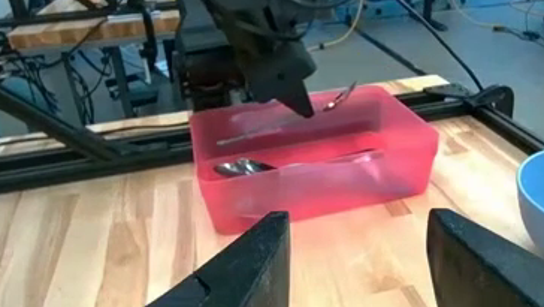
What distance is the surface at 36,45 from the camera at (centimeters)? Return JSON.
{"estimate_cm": 155.3}

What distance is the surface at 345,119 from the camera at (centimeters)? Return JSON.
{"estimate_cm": 65.2}

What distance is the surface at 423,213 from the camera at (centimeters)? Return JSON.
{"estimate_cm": 49.1}

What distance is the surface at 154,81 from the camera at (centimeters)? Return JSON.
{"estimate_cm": 294.5}

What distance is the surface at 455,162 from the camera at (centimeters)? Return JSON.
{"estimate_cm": 57.5}

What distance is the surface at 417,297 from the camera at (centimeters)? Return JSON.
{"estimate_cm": 38.9}

